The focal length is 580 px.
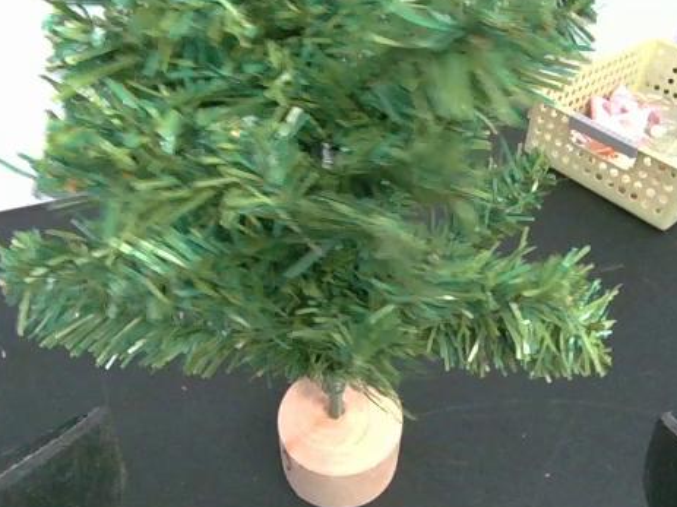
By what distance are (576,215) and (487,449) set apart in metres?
0.31

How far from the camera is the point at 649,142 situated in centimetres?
69.2

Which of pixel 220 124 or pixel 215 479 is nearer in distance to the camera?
pixel 220 124

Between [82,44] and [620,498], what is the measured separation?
0.41 meters

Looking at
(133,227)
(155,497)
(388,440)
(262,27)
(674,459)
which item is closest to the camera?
(674,459)

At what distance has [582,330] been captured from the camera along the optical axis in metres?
0.23

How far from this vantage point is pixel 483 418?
1.394ft

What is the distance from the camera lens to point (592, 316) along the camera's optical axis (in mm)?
232

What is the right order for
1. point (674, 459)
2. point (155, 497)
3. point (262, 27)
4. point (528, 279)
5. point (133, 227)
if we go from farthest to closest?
point (155, 497)
point (528, 279)
point (133, 227)
point (262, 27)
point (674, 459)

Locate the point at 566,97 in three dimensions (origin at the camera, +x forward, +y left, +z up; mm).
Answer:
(700, -288, 197)

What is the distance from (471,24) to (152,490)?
36.3cm

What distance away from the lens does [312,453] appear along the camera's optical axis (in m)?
0.35

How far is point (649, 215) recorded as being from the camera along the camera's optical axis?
58.7 centimetres

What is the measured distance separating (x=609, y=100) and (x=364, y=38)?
2.379 ft

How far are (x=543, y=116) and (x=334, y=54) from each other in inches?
21.44

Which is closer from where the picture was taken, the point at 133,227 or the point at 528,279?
the point at 133,227

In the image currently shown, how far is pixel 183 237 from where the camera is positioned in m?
0.19

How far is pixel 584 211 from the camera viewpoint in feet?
2.00

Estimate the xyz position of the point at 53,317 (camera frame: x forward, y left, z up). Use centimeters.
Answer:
(23.3, 11.2, -2.5)

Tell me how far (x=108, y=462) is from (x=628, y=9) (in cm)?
87.9

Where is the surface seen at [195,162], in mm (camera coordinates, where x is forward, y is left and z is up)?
(176, 43, 27)

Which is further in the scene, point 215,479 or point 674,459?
point 215,479

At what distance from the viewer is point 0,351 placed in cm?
47.4
